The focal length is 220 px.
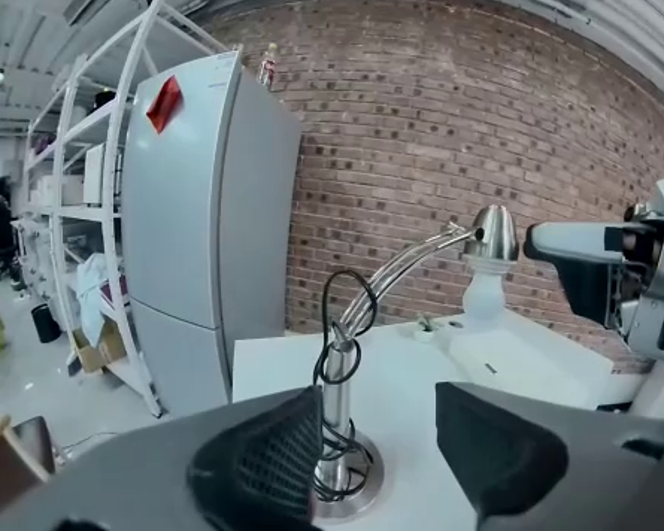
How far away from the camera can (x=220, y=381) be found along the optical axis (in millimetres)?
784

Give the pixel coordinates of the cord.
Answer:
(337, 308)

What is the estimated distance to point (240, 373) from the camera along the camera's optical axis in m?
0.465

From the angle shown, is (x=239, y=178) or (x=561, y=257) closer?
(x=561, y=257)

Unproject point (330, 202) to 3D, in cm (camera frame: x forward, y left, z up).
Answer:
(115.2, 1.3, 32.6)

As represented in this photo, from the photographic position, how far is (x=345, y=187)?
1114mm

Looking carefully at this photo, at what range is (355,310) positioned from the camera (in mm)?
188

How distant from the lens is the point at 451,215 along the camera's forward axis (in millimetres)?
989

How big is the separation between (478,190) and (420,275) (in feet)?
1.727

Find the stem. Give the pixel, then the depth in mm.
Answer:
(336, 406), 205 mm

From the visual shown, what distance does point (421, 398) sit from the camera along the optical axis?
0.407 m

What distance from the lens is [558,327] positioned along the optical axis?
889 mm

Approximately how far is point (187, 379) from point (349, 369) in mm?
983

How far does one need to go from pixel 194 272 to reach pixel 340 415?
67.1 cm

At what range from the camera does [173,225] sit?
67.9 cm

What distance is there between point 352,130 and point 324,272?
752 millimetres

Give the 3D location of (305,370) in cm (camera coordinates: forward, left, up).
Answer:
(49.4, 6.8, -24.0)

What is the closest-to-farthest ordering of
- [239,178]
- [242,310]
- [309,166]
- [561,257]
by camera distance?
[561,257], [239,178], [242,310], [309,166]

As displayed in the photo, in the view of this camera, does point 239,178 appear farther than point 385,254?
No
